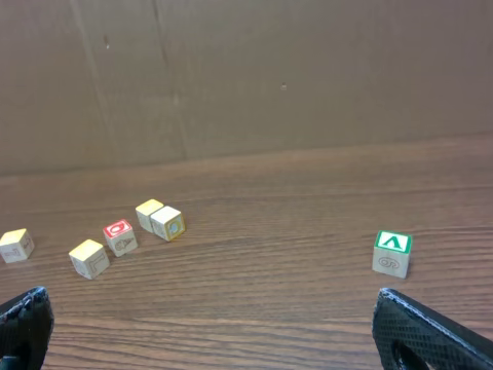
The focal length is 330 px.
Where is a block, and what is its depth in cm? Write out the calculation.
Pixel: (392, 247)
Edge pixels: (387, 274), (395, 233)
Apparent size = sqrt((395 - 387)^2 + (274 - 233)^2) = 42 px
Physical size: about 3.9 cm
Distance = focal length * physical size / apparent size = 330 * 3.9 / 42 = 30.6 cm
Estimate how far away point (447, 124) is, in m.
0.544
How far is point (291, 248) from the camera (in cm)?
37.7
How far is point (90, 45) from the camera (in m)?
0.584
